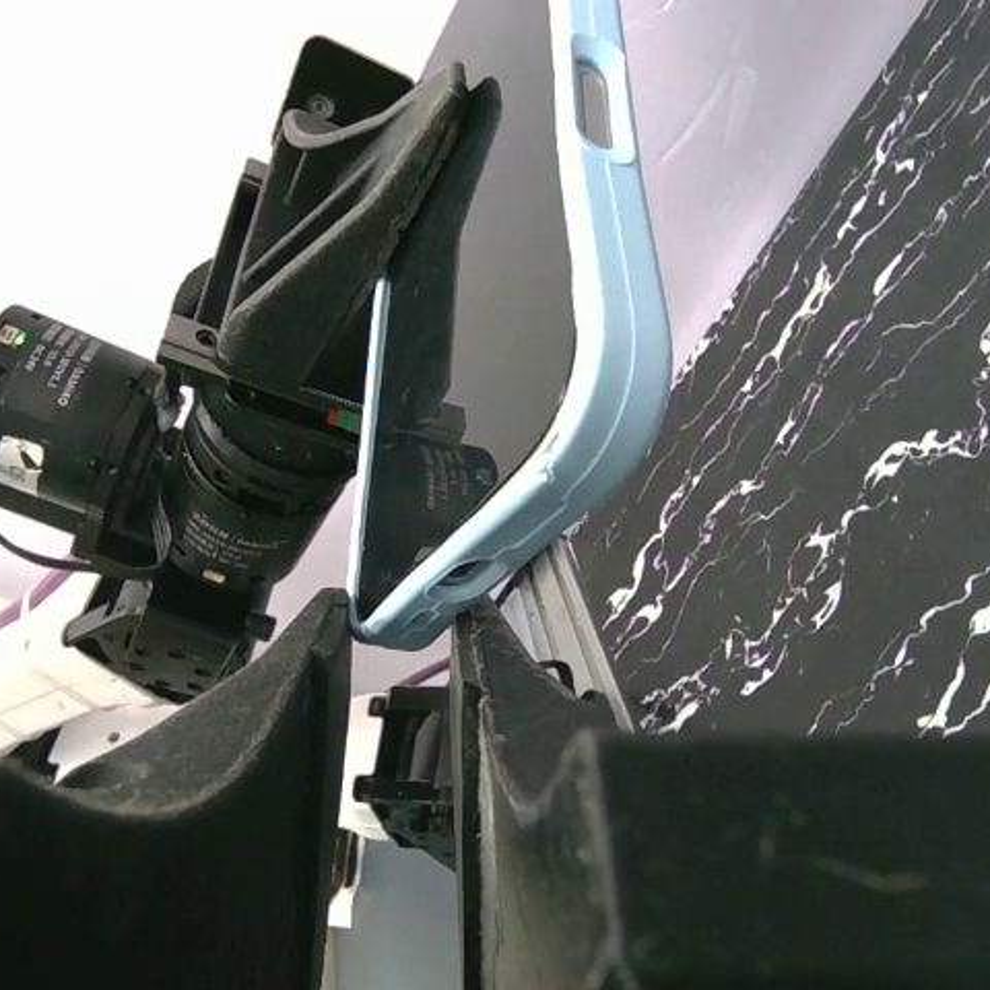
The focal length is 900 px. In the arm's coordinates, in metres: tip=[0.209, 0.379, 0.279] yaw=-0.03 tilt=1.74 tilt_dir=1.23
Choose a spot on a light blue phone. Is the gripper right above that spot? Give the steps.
Light blue phone: pixel (520, 335)
Spot straight below the gripper: right of the image
Gap right in the image ≈ 0.053 m (measured parallel to the ground, though from here the point appears left of the landing spot)
Gap up in the image ≈ -0.012 m
Image right, in the arm's axes = (cos(yaw), sin(yaw)) = (cos(-0.03), sin(-0.03)) = (1.000, -0.030)
Image up, in the arm's axes = (-sin(yaw), cos(yaw)) = (0.030, 1.000)
Move = gap right × image right + gap up × image up = 0.053 × (1.000, -0.030) + (-0.012) × (0.030, 1.000) = (0.053, -0.014) m
Target = tip + move = (0.209, 0.379) + (0.053, -0.014) = (0.262, 0.365) m
Distance to move = √(0.053² + (-0.014)²) = 0.055 m
Lined up (within 0.02 m)? 0.055 ≥ 0.02, so no
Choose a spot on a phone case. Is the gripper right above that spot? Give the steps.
Phone case: pixel (588, 454)
Spot straight below the gripper: right of the image
Gap right in the image ≈ 0.052 m (measured parallel to the ground, though from here the point appears left of the landing spot)
Gap up in the image ≈ -0.036 m
Image right, in the arm's axes = (cos(yaw), sin(yaw)) = (cos(-0.03), sin(-0.03)) = (1.000, -0.030)
Image up, in the arm's axes = (-sin(yaw), cos(yaw)) = (0.030, 1.000)
Move = gap right × image right + gap up × image up = 0.052 × (1.000, -0.030) + (-0.036) × (0.030, 1.000) = (0.051, -0.038) m
Target = tip + move = (0.209, 0.379) + (0.051, -0.038) = (0.260, 0.341) m
Distance to move = √(0.051² + (-0.038)²) = 0.064 m
Lined up (within 0.02 m)? 0.064 ≥ 0.02, so no
